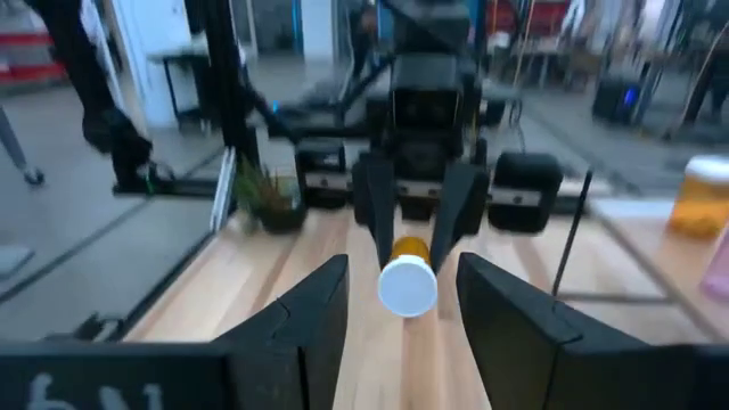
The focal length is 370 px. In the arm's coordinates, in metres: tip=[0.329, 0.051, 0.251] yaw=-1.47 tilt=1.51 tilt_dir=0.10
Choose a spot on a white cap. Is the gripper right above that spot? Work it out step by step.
White cap: at (408, 283)
Going straight down, the gripper lands: below the image
Gap right in the image ≈ 0.006 m
Gap up in the image ≈ 0.042 m
Image right, in the arm's axes = (cos(yaw), sin(yaw)) = (cos(-1.47), sin(-1.47)) = (0.101, -0.995)
Image up, in the arm's axes = (-sin(yaw), cos(yaw)) = (0.995, 0.101)
Move = gap right × image right + gap up × image up = 0.006 × (0.101, -0.995) + 0.042 × (0.995, 0.101) = (0.042, -0.002) m
New position = tip + move = (0.329, 0.051) + (0.042, -0.002) = (0.371, 0.049) m
Distance to move = √(0.042² + (-0.002)²) = 0.042 m
Lined up (within 0.02 m)? 0.042 ≥ 0.02, so no
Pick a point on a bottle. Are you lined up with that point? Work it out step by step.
Bottle: at (699, 215)
Going straight down, the gripper lands: below the image
Gap right in the image ≈ 0.288 m
Gap up in the image ≈ 0.209 m
Image right, in the arm's axes = (cos(yaw), sin(yaw)) = (cos(-1.47), sin(-1.47)) = (0.101, -0.995)
Image up, in the arm's axes = (-sin(yaw), cos(yaw)) = (0.995, 0.101)
Move = gap right × image right + gap up × image up = 0.288 × (0.101, -0.995) + 0.209 × (0.995, 0.101) = (0.237, -0.265) m
New position = tip + move = (0.329, 0.051) + (0.237, -0.265) = (0.566, -0.214) m
Distance to move = √(0.237² + (-0.265)²) = 0.356 m
Lined up (within 0.02 m)? 0.356 ≥ 0.02, so no
